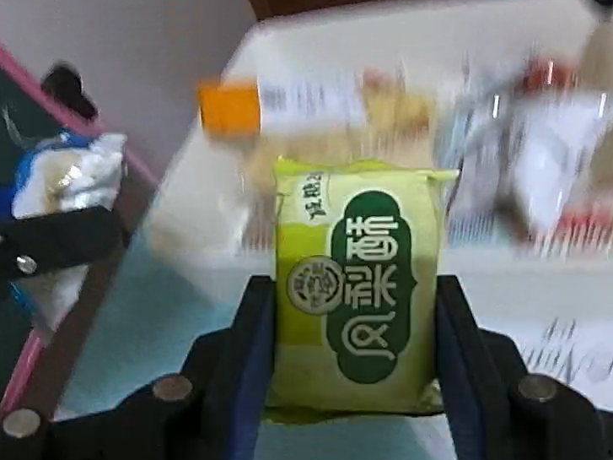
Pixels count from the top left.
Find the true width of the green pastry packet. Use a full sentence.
The width across the green pastry packet works out to 3.5 centimetres.
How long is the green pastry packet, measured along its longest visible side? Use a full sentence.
Measured end to end, the green pastry packet is approximately 6.0 centimetres.
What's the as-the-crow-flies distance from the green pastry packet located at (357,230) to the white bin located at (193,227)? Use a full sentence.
Measured point to point, the green pastry packet located at (357,230) and the white bin located at (193,227) are 26.7 centimetres apart.
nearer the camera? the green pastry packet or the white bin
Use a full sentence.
The green pastry packet and the white bin differ in depth, and the closer of them is the green pastry packet.
